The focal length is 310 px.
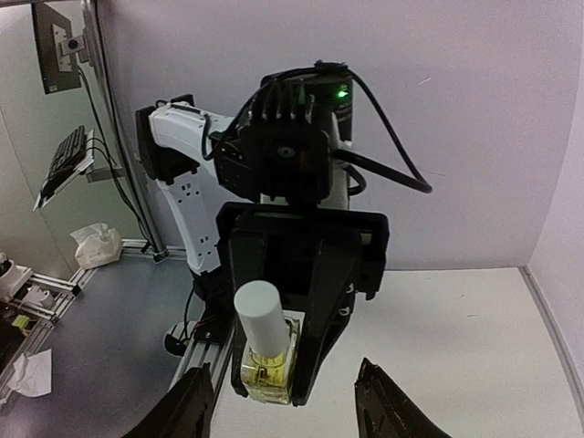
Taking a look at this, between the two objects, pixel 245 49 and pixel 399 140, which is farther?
pixel 399 140

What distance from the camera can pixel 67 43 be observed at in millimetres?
525

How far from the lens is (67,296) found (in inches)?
29.72

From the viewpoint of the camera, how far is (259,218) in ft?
0.581

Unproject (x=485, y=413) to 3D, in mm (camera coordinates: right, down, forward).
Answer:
(354, 342, 404)

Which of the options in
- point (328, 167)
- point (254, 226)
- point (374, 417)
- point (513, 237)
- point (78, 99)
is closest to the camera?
point (374, 417)

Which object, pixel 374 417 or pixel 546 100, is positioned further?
pixel 546 100

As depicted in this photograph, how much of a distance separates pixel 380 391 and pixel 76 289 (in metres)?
0.955

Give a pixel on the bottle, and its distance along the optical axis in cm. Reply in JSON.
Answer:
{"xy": [263, 352], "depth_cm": 10.8}

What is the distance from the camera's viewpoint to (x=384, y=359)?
0.546 meters

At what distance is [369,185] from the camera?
66.5 centimetres

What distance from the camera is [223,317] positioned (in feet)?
2.142

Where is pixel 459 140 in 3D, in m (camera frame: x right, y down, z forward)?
(0.360, -0.166, 0.569)

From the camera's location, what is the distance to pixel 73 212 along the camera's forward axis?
1.392 meters

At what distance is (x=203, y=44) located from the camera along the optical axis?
554mm

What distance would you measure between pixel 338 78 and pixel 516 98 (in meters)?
0.545

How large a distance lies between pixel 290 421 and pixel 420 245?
0.500m

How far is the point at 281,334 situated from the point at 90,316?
0.808 meters
